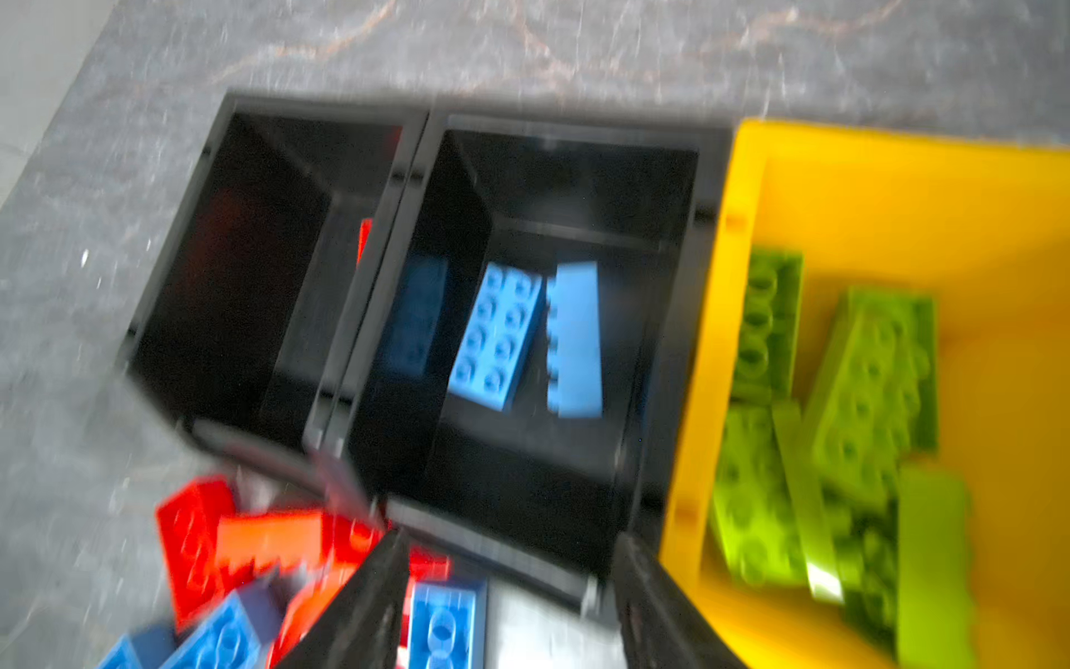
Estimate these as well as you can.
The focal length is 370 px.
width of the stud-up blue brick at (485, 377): 33 millimeters
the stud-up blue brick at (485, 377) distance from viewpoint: 184 millimeters
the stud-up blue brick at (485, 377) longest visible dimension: 67 millimeters
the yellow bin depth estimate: 129 millimeters
